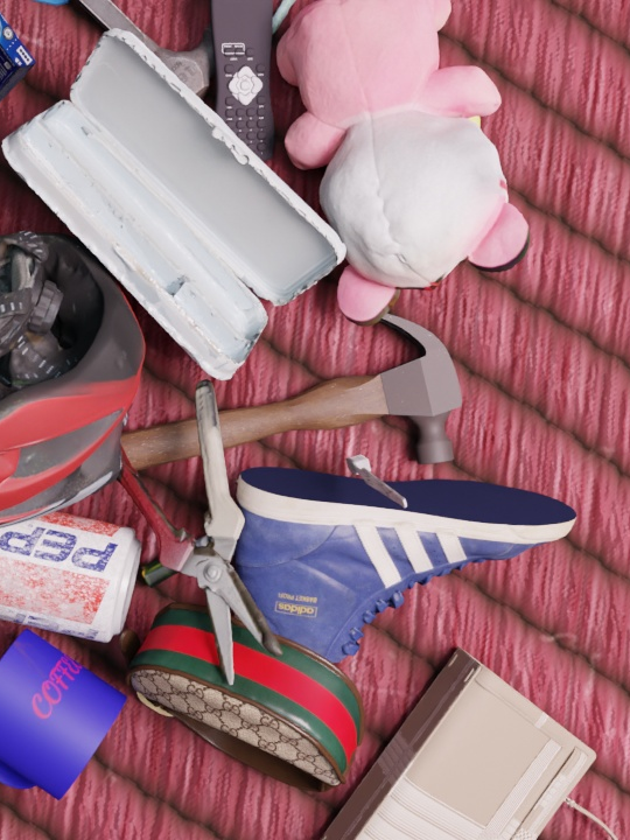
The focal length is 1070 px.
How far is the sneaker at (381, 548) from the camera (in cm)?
71.5
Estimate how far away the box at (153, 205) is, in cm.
67.8
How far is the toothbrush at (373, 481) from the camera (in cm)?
63.8
